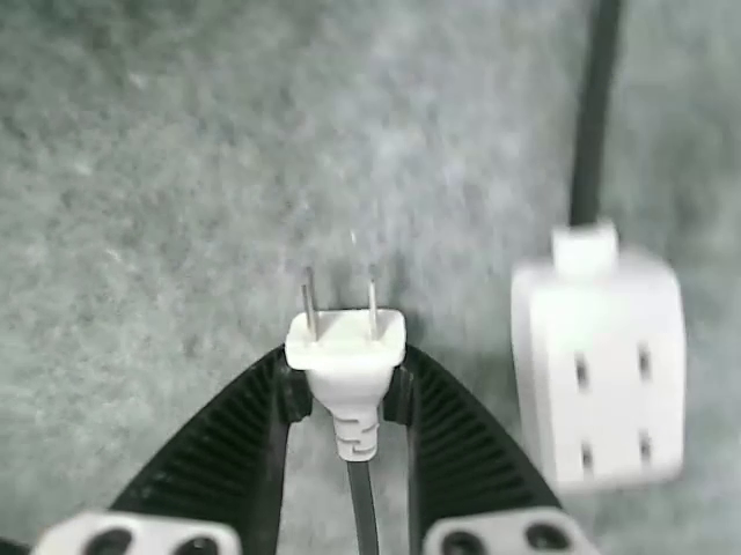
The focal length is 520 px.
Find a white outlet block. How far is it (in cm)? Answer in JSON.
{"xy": [600, 368], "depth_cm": 10.3}
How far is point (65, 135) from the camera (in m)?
0.102
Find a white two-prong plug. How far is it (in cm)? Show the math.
Pixel: (344, 345)
Edge pixels: (285, 350), (391, 381)
Size in the image = √((391 - 285)² + (381 - 350)²) = 110 px
True size ≈ 2.3 cm
Distance from the camera = focal length × true size / size in the image = 520 × 2.3 / 110 = 10.9 cm
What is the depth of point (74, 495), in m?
0.145
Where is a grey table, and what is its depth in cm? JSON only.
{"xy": [129, 172], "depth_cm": 10.5}
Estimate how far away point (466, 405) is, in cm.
10.4
